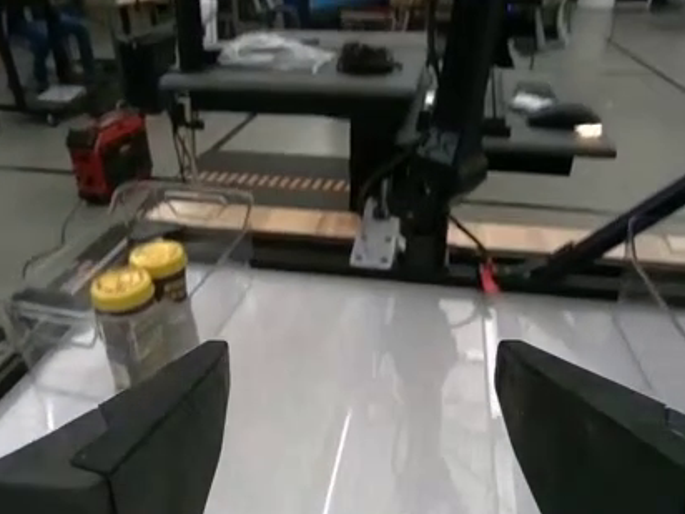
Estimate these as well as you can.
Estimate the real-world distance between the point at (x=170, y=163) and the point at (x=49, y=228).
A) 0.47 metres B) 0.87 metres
B
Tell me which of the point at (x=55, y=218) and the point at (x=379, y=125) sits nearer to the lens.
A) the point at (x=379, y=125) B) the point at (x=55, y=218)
A
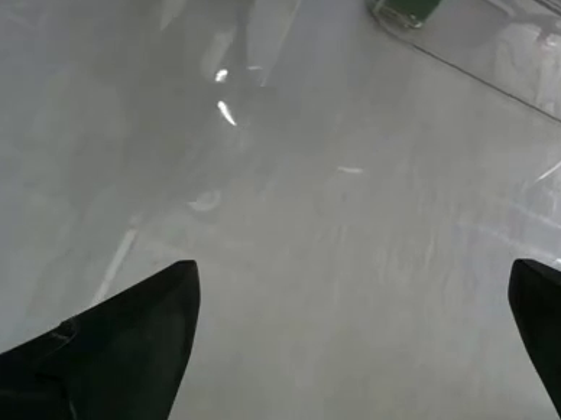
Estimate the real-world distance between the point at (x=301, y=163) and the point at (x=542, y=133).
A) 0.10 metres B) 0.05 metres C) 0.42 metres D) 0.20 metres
D
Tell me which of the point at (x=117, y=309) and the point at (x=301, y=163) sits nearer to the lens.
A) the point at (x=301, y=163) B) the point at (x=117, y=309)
B
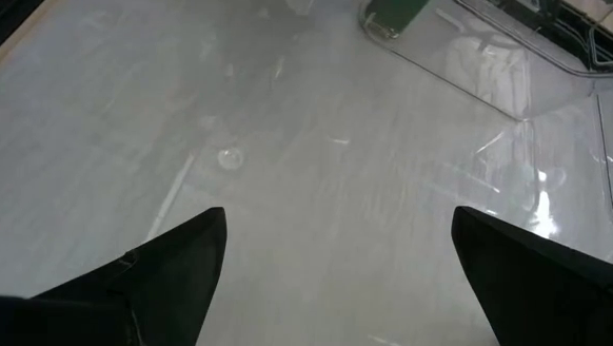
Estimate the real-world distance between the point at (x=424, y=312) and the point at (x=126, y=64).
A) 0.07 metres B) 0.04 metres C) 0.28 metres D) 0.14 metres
C
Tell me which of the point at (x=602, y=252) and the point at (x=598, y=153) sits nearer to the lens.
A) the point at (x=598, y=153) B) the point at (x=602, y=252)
B
